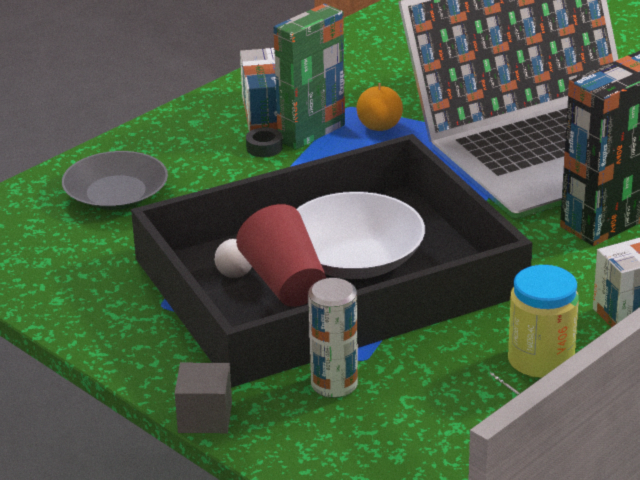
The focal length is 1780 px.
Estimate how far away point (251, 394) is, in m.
2.019
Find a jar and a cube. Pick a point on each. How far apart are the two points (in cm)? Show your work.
Jar: pixel (542, 319), depth ≈ 198.0 cm
Cube: pixel (203, 397), depth ≈ 193.6 cm
Gap across the image ≈ 38.4 cm
Depth gap = 198.0 - 193.6 = 4.4 cm
Straight-line distance = sqrt(gap across the image^2 + depth gap^2) = sqrt(38.4^2 + 4.4^2) = 38.7 cm
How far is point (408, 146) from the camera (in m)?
2.352
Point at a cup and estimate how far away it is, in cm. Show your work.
Location: (281, 252)
Opposite edges: (259, 275), (308, 234)
Span in the image = sqrt((308 - 259)^2 + (275 - 234)^2) = 64 px
True span ≈ 7.6 cm
Distance from the camera = focal length * true span / span in the image = 1780 * 7.6 / 64 = 211.4 cm
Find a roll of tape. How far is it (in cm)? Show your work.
Location: (264, 142)
Opposite edges: (246, 142), (281, 142)
Span in the image = 281 - 246 = 35 px
True span ≈ 4.9 cm
Distance from the camera = focal length * true span / span in the image = 1780 * 4.9 / 35 = 249.2 cm
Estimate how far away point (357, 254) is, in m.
2.241
